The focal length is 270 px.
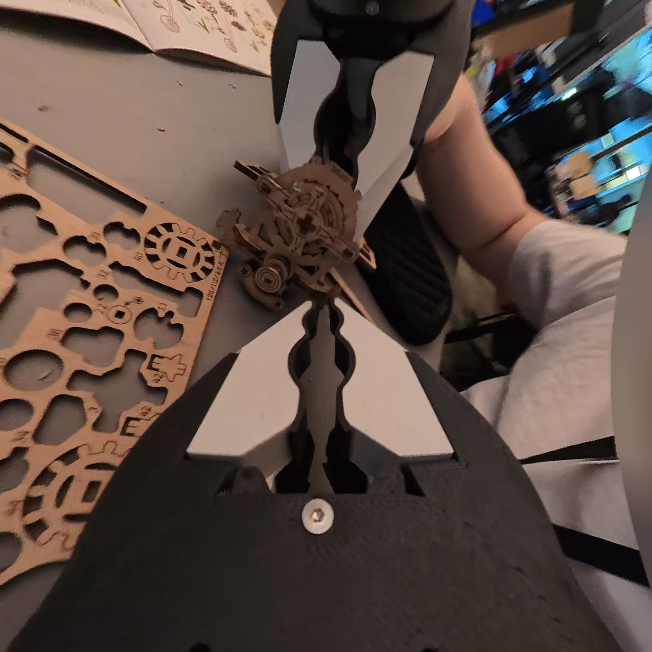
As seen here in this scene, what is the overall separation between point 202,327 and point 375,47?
0.16 m

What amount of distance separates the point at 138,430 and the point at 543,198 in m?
5.48

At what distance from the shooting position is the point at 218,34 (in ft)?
0.61

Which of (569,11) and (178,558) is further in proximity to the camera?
(569,11)

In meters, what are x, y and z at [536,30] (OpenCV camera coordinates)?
(0.632, -0.888, 0.821)

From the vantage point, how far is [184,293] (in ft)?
0.42

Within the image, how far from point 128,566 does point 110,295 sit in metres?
0.10

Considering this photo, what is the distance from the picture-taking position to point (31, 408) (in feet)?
0.28

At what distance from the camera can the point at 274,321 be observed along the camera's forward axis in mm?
157

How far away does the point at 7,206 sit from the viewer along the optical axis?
0.315 ft

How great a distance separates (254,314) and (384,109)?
118 mm

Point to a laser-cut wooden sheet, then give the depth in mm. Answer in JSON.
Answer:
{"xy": [88, 317], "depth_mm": 102}

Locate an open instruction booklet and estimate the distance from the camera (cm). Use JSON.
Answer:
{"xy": [183, 32], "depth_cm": 16.5}

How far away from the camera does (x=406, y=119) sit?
127mm

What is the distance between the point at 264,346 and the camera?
0.325 feet

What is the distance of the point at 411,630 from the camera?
38 millimetres

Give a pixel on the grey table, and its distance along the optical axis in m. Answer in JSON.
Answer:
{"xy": [141, 116], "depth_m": 0.138}

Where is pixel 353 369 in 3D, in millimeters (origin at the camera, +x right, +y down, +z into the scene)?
(9, 14, 89)

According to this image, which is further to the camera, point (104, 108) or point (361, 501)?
point (104, 108)

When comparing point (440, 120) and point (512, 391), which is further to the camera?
point (512, 391)
